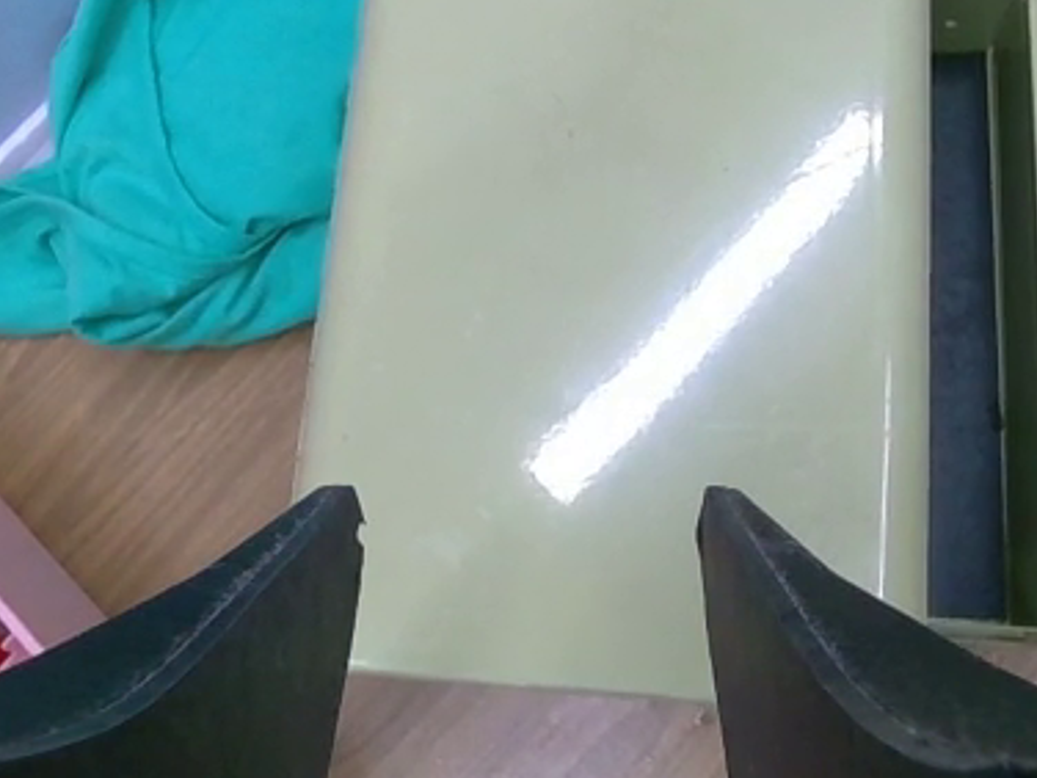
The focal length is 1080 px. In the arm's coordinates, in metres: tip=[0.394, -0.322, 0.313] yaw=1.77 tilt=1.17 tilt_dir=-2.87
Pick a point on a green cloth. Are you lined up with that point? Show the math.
Green cloth: at (177, 142)
Where the gripper would land, going straight down: (613, 581)
Offset right in the picture ≈ -0.203 m
Offset up in the picture ≈ 0.202 m
Picture right, in the arm's axes = (cos(yaw), sin(yaw)) = (cos(1.77), sin(1.77)) = (-0.198, 0.980)
Picture up, in the arm's axes = (-sin(yaw), cos(yaw)) = (-0.980, -0.198)
Move = offset right × picture right + offset up × picture up = -0.203 × (-0.198, 0.980) + 0.202 × (-0.980, -0.198) = (-0.158, -0.239) m
Goal = tip + move = (0.394, -0.322) + (-0.158, -0.239) = (0.236, -0.561) m
Length of the move = √((-0.158)² + (-0.239)²) = 0.287 m
Lined up (within 0.02 m)? 0.287 ≥ 0.02, so no
